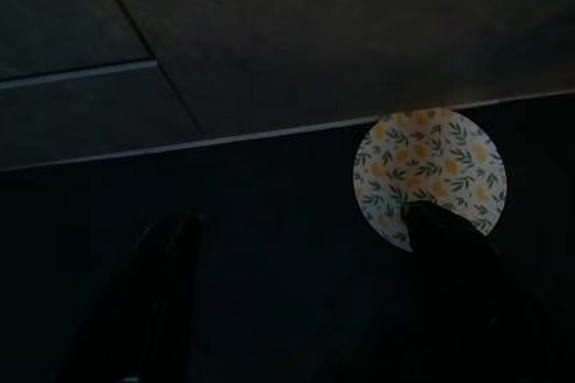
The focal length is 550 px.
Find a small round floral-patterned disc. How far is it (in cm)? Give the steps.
Position in the image: (432, 156)
Edge pixels: (356, 192), (501, 160)
Size in the image = √((501 - 356)² + (192 - 160)²) = 148 px
Actual size ≈ 18.8 cm
Distance from the camera = focal length × actual size / size in the image = 550 × 18.8 / 148 = 69.9 cm
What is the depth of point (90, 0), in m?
0.31
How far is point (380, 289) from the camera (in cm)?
67.4
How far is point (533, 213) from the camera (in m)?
0.68
